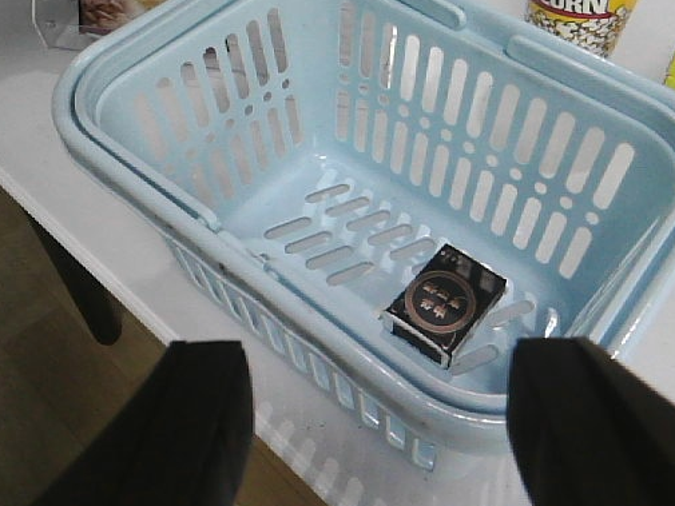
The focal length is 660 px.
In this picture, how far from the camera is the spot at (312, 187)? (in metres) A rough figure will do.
0.54 metres.
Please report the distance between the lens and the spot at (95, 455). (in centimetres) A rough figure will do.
9 centimetres.
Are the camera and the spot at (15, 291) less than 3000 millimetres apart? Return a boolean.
True
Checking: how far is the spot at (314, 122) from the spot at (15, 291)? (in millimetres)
1092 millimetres.
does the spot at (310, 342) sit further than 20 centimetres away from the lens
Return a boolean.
True
